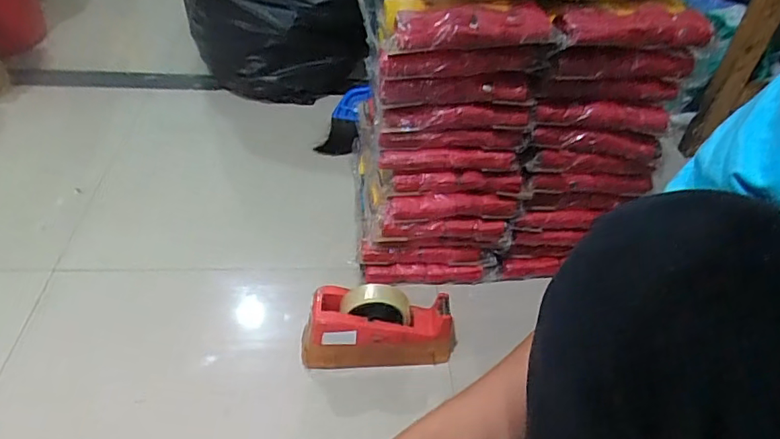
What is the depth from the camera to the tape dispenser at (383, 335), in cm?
73.7
